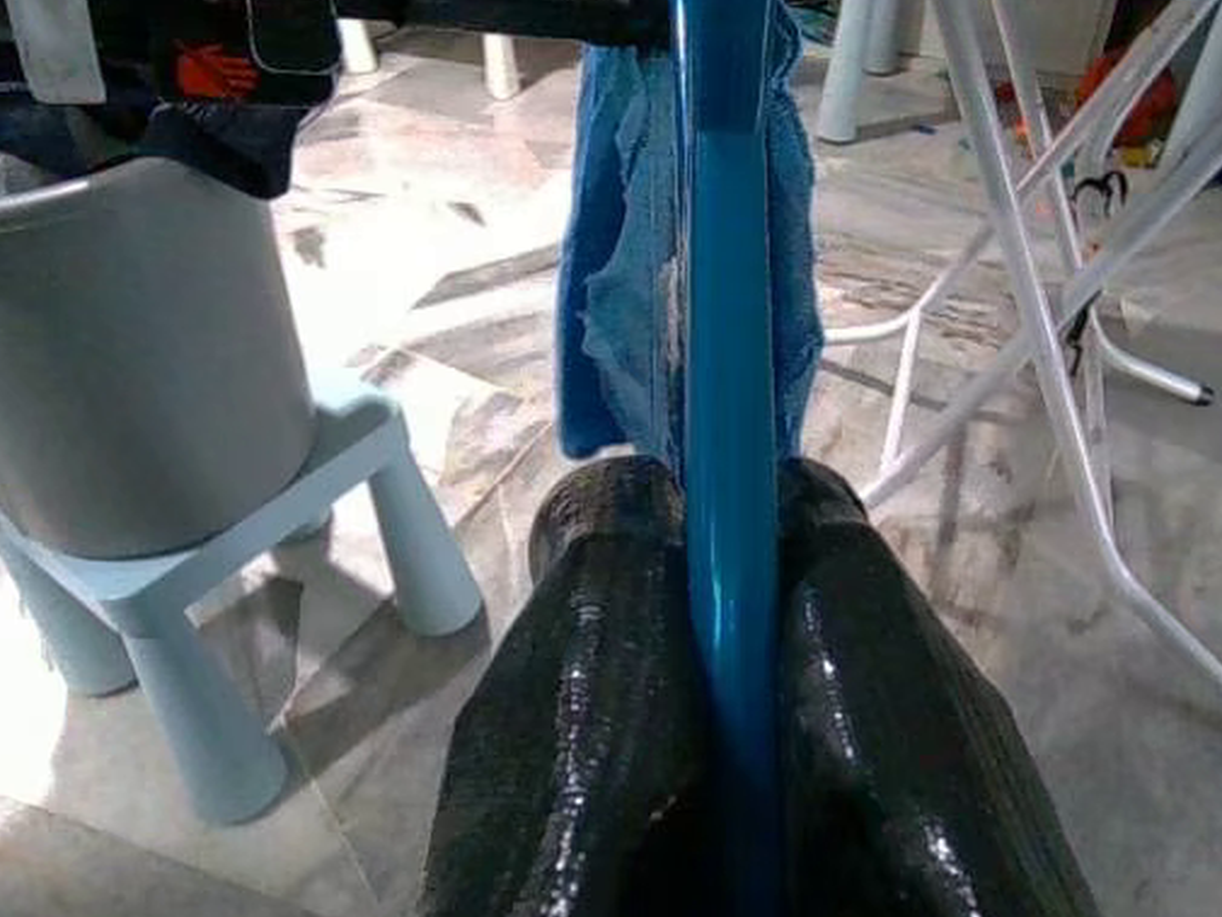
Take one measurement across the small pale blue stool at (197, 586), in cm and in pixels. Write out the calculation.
Real size ≈ 40.9 cm
Endpoints: (58, 664), (414, 467)
Apparent size = √((414 − 58)² + (664 − 467)²) = 407 px
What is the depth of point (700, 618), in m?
0.07
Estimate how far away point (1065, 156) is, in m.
1.04
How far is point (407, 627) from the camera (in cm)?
105.9
